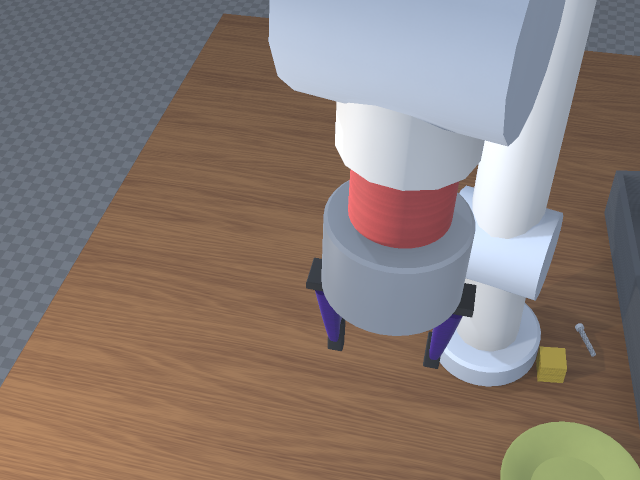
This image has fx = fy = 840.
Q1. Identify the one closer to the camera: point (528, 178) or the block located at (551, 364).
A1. Point (528, 178).

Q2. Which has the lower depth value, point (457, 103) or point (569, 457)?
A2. Point (457, 103).

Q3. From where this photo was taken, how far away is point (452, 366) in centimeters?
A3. 93.1 centimetres.

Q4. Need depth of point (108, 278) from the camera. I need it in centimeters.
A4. 106.9 centimetres.

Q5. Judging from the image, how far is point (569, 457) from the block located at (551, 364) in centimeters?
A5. 10.2 centimetres.

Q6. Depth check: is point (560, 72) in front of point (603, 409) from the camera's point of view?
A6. Yes.

